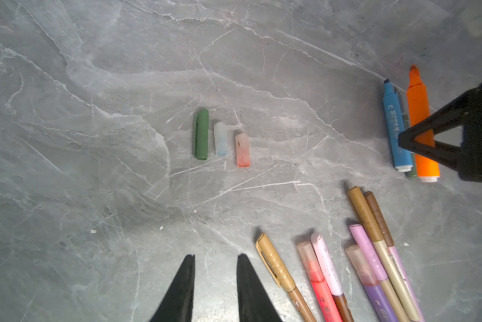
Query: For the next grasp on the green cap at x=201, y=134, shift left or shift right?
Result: left
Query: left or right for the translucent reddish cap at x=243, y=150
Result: right
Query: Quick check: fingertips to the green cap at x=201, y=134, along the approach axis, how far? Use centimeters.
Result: 14.2
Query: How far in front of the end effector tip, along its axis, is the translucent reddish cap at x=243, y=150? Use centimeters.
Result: 13.3
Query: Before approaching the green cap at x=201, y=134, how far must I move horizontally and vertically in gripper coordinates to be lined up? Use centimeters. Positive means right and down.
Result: (-1.6, -2.1)
